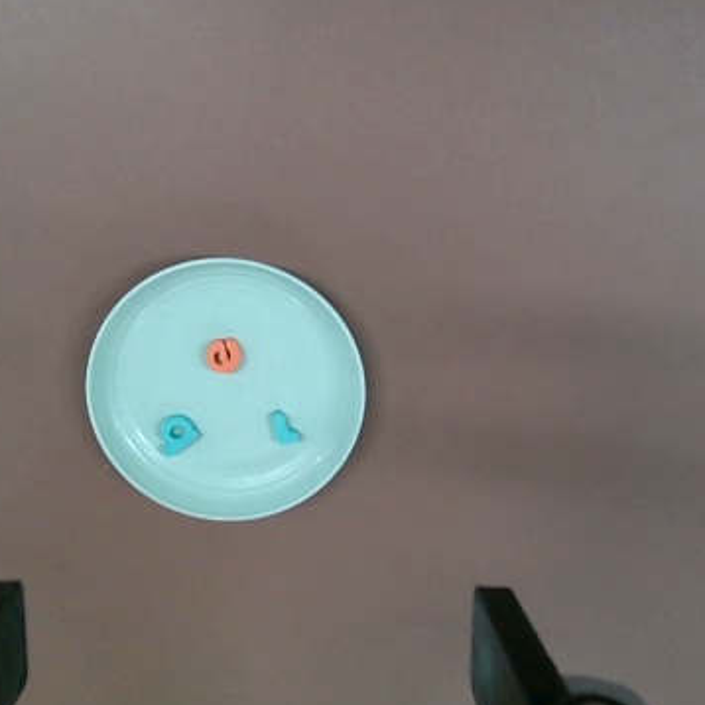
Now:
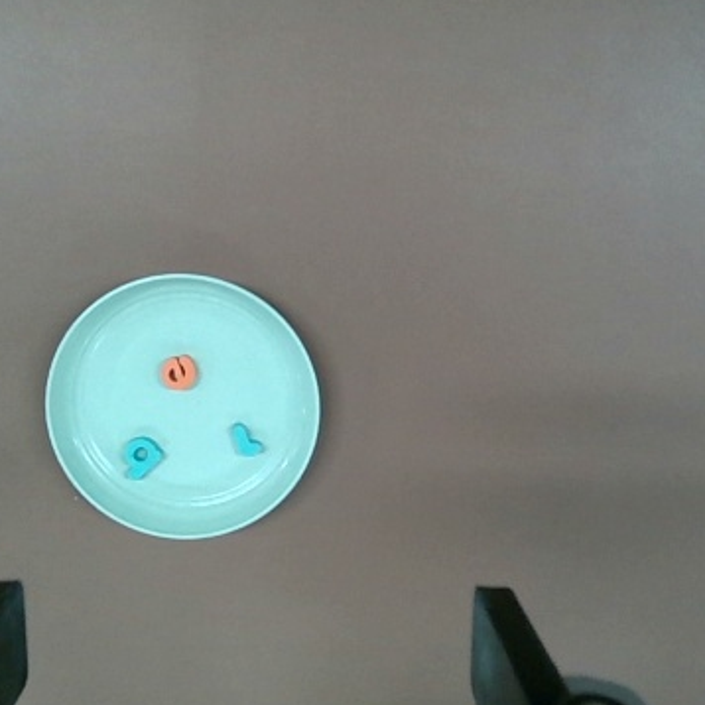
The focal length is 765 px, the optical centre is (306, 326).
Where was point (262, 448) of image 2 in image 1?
[300, 436]
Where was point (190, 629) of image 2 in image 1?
[209, 601]
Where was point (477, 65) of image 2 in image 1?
[572, 68]
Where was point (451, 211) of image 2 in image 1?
[523, 218]
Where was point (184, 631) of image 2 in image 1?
[203, 602]
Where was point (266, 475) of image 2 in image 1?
[303, 463]
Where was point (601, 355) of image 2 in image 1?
[654, 378]
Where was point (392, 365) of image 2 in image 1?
[442, 367]
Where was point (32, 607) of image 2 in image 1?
[54, 566]
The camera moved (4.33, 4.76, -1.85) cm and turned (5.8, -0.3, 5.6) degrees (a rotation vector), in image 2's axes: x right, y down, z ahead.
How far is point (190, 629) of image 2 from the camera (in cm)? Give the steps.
Match in image 1: (209, 601)
Lens distortion: small
Corrected for the turn = (209, 601) rotated by (-5.8, 0.3, -5.6) degrees = (241, 700)
Shift in y = 700 - 629 = 71 px
Pixels from centre = 700 - 326 = 374 px
Depth = (focal length · move down - pixels from centre · move ahead) / shift = (765 · 4.76 - 374 · (-1.85)) / 71 = (3641.4 - (-691.9)) / 71 = 4333.3 / 71 = 61.0 cm
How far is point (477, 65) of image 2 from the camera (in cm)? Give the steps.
Match in image 1: (572, 68)
Lens distortion: small
Corrected for the turn = (572, 68) rotated by (-5.8, 0.3, -5.6) degrees = (546, 127)
Shift in x = 546 - 477 = 69 px
Pixels from centre = 546 - 306 = 240 px
Depth = (focal length · move right - pixels from centre · move ahead) / shift = (765 · 4.33 - 240 · (-1.85)) / 69 = (3312.45 - (-444)) / 69 = 3756.45 / 69 = 54.4 cm
